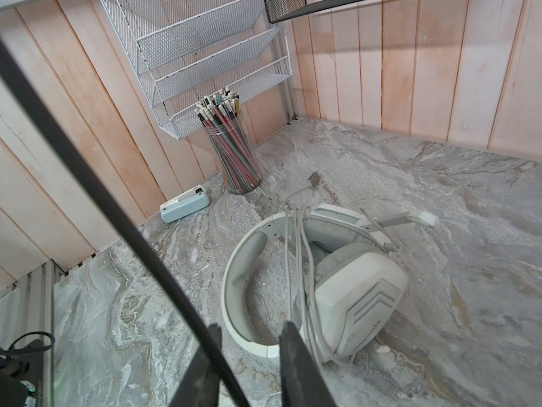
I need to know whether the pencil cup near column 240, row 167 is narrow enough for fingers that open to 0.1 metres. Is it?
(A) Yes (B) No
(A)
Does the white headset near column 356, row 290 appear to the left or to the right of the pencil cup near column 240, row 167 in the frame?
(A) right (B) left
(A)
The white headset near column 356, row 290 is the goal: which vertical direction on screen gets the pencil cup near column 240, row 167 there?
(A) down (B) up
(A)
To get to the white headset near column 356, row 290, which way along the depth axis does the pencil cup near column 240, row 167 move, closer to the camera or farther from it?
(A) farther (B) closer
(B)
